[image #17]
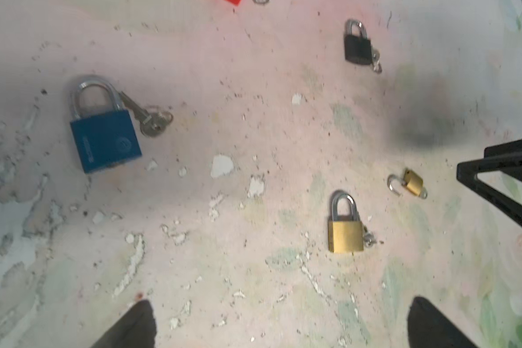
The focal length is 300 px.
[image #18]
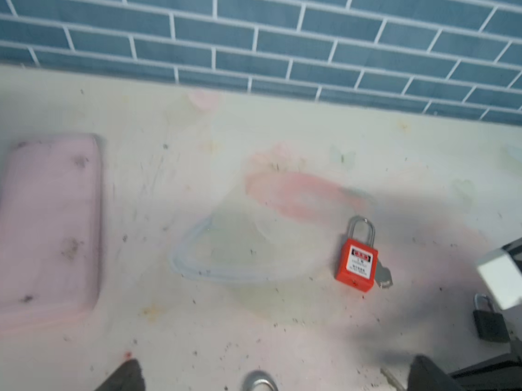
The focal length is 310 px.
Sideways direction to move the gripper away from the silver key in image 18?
left
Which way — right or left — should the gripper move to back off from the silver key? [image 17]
right
